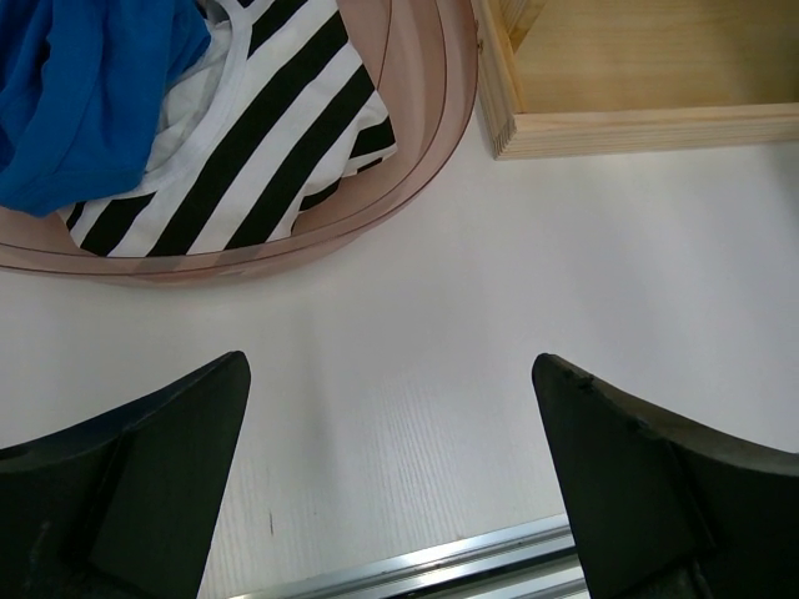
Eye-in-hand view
Input: State the lateral offset of the blue fabric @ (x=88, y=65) with respect to the gripper tips. No need to be exact.
Output: left by 18 cm
Input: Do you know how far the fingertips are from the black-and-white striped garment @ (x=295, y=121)? No need to be exact.
Output: about 24 cm
Input: Tell me how much farther the gripper must advance to line up with the blue fabric. No need to be exact.
Output: about 20 cm
